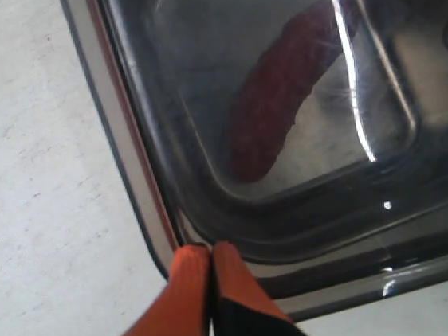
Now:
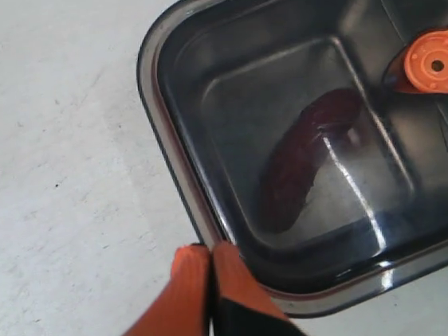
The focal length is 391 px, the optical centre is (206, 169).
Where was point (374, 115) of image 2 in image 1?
[373, 32]
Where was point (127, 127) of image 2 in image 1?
[59, 42]
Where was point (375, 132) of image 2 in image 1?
[373, 56]
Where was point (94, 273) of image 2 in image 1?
[23, 227]
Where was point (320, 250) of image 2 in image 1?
[298, 200]
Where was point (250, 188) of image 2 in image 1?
[218, 124]
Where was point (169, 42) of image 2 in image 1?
out of view
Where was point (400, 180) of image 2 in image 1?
[398, 117]
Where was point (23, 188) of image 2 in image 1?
out of view
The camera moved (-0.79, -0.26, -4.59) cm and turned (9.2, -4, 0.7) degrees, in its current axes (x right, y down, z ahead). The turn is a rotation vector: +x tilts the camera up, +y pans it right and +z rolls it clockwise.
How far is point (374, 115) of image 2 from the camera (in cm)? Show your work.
In image 1: (373, 32)
Lens distortion: small
Corrected for the turn = (373, 32) rotated by (-9.2, 4, -0.7) degrees = (397, 94)
Parallax in x = 397 - 374 = 23 px
Pixels from centre = 397 - 206 = 191 px
Depth = (focal length · move right - pixels from centre · move ahead) / parallax = (391 · (-0.79) - 191 · (-4.59)) / 23 = (-308.89 - (-876.69)) / 23 = 567.8 / 23 = 24.7 cm
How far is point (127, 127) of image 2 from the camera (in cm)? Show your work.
In image 1: (59, 42)
Lens distortion: small
Corrected for the turn = (59, 42) rotated by (-9.2, 4, -0.7) degrees = (93, 112)
Parallax in x = 93 - 127 = -34 px
Pixels from centre = 93 - 206 = -113 px
Depth = (focal length · move right - pixels from centre · move ahead) / parallax = (391 · (-0.79) - (-113) · (-4.59)) / (-34) = (-308.89 - 518.67) / (-34) = -827.56 / (-34) = 24.3 cm
